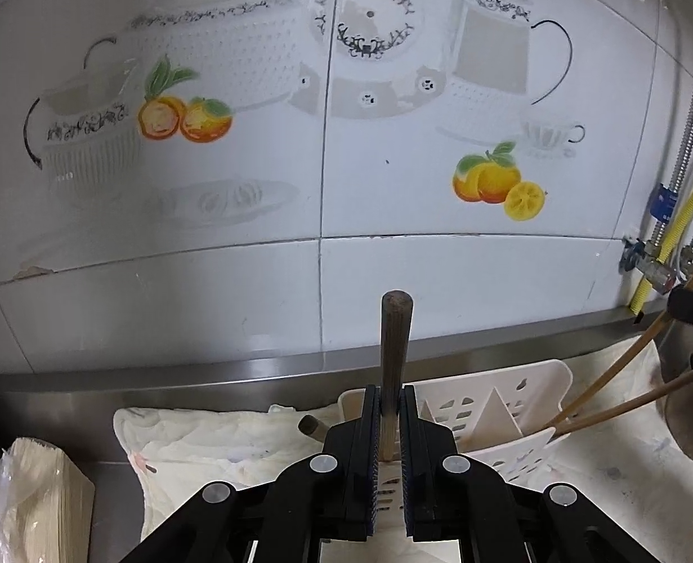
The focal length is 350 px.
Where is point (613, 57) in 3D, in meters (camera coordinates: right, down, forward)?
(0.237, -0.222, 0.199)

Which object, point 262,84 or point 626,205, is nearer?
point 262,84

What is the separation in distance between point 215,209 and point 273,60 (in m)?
0.107

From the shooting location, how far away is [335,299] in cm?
28.6

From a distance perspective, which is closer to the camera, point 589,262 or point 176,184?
point 176,184

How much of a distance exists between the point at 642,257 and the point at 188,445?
1.783ft

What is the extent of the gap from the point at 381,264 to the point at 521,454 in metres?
0.183

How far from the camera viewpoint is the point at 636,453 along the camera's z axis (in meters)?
0.289

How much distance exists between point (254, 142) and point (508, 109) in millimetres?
187

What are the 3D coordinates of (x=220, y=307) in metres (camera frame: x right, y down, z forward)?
(-0.102, 0.019, 0.268)

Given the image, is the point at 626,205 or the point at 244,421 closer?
the point at 244,421

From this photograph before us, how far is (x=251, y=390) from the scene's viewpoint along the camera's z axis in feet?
0.915

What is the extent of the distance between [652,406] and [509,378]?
0.363m

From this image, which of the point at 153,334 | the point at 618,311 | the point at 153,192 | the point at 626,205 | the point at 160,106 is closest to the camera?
the point at 160,106

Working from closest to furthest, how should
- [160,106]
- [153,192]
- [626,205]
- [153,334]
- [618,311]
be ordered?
[160,106]
[153,192]
[153,334]
[626,205]
[618,311]

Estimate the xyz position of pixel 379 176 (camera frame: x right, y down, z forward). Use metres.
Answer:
(0.022, -0.075, 0.239)

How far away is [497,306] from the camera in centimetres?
33.0

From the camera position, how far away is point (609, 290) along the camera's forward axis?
36.5 cm

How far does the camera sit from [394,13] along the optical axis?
176 mm

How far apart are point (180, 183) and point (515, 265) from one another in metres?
0.297

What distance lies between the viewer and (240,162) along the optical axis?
0.703 feet

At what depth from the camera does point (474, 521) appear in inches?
1.94

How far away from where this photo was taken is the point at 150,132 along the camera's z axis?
187 mm
